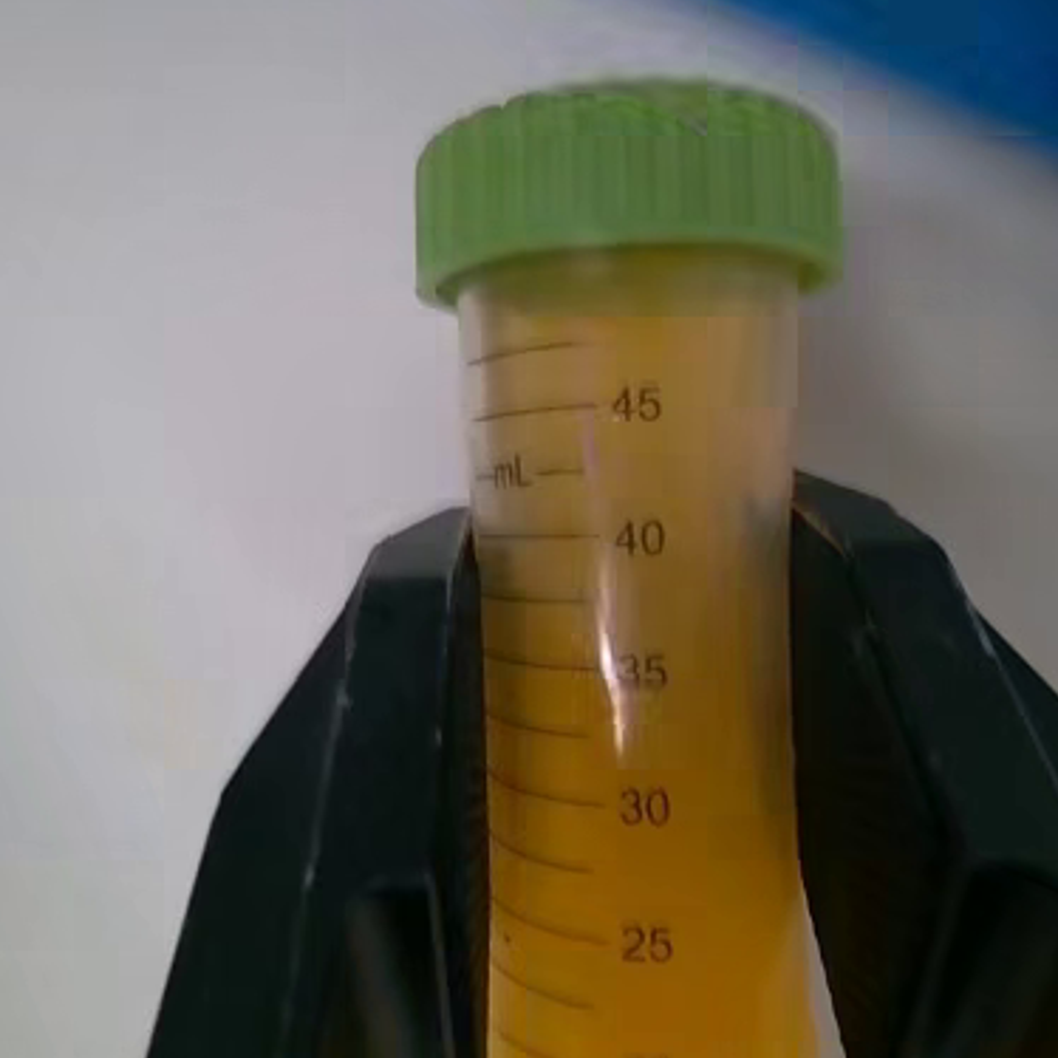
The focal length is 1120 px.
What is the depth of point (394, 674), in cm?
7.1
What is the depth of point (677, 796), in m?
0.080
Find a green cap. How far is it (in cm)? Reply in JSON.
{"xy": [635, 162], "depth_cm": 7.8}
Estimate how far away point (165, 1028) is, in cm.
5.5
